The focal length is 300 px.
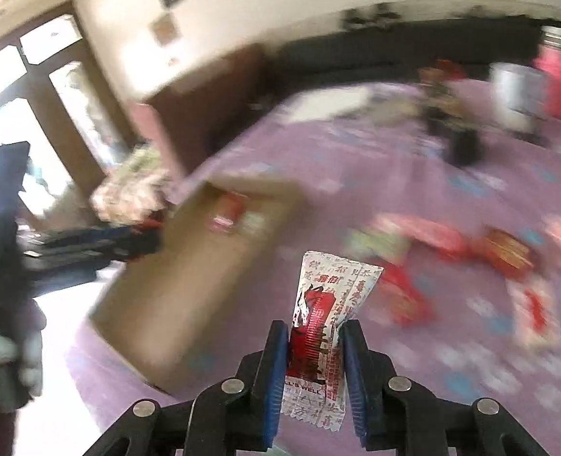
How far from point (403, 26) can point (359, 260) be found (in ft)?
4.874

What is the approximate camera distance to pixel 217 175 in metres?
0.477

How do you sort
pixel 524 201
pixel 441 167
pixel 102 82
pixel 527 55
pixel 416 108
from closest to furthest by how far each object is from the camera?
pixel 524 201
pixel 441 167
pixel 416 108
pixel 527 55
pixel 102 82

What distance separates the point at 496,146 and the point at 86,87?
139.01 inches

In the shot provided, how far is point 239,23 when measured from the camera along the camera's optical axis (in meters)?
1.751

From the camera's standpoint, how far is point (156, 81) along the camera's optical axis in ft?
8.273

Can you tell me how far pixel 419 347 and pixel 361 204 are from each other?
19.6 centimetres

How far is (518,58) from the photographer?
0.879m

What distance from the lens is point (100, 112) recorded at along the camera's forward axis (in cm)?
266.3

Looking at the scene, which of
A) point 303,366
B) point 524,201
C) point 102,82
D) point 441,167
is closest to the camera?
point 303,366

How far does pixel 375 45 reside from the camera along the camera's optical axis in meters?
1.273

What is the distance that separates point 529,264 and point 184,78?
5.325 feet

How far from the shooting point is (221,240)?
394mm

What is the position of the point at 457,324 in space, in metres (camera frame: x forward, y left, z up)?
(0.199, -0.141, -0.076)

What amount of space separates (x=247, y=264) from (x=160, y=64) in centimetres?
279.1

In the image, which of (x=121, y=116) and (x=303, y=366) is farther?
(x=121, y=116)

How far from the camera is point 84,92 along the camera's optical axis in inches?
96.40

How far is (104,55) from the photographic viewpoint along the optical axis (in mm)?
2484

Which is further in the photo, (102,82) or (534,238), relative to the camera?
(102,82)

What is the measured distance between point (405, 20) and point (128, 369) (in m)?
1.825

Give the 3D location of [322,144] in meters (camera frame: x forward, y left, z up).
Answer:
(0.517, -0.073, 0.151)

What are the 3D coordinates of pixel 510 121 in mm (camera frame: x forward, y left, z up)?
(350, -360, 183)

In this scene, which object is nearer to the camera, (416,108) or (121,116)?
(416,108)
